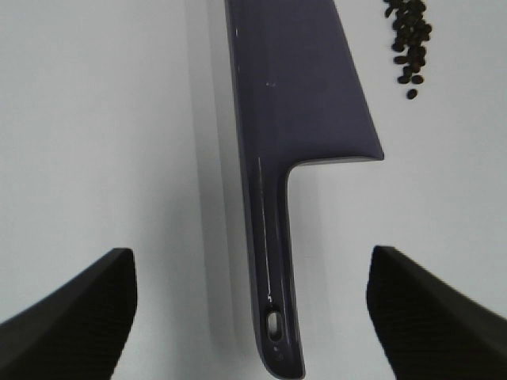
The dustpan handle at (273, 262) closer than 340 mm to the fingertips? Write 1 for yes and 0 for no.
1
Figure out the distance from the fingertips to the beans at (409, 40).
29.2 cm.
